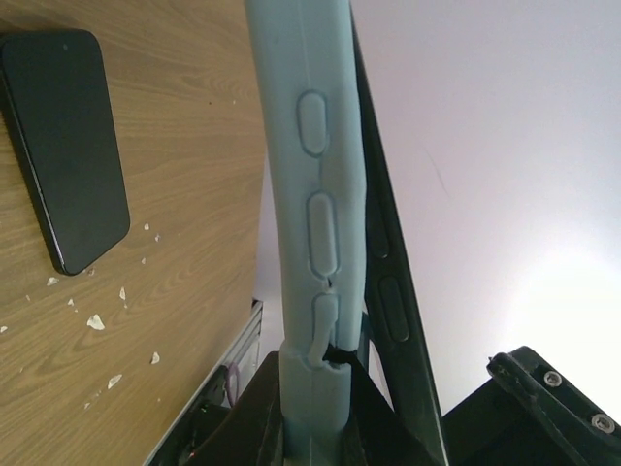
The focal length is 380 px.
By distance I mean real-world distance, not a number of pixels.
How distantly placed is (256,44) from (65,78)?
0.230 meters

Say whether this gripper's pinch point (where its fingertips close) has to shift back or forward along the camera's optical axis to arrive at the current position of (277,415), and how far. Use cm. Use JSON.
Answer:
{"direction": "back", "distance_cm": 2.7}

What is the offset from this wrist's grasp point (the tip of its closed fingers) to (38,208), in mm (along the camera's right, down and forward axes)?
(-160, -51, 126)

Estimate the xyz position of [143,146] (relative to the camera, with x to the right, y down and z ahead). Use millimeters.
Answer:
(-138, -76, 315)

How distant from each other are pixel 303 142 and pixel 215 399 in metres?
0.613

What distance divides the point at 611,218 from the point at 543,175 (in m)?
0.136

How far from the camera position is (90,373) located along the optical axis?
29.9 cm

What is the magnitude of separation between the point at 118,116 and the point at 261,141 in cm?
35.3

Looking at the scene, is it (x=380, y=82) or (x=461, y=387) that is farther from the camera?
(x=461, y=387)

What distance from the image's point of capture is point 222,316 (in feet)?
1.927

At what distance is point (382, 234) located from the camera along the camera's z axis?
69mm

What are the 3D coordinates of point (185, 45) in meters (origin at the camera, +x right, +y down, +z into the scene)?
(-0.115, -0.178, 0.351)

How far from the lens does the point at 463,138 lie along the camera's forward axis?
648mm

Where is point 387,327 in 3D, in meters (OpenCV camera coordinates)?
(0.016, 0.018, 0.075)

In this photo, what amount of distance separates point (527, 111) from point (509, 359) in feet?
1.917

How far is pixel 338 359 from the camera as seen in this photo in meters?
0.056

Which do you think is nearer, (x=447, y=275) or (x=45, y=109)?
(x=45, y=109)

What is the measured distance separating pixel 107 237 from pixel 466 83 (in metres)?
0.592

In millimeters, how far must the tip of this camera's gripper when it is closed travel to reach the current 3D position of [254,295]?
730

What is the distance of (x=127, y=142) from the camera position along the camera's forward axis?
29.5cm

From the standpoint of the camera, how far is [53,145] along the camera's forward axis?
218mm

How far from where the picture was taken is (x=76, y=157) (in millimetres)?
236

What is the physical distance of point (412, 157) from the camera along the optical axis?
0.672 m

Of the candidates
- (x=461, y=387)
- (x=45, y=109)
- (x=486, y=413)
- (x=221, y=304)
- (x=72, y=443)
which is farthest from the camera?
(x=461, y=387)

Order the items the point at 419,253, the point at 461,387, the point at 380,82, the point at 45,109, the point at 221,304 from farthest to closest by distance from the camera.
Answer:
the point at 461,387, the point at 419,253, the point at 380,82, the point at 221,304, the point at 45,109

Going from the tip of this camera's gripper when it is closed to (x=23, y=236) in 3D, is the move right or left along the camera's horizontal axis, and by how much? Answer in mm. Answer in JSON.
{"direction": "left", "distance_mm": 167}

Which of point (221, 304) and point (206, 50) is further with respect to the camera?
point (221, 304)
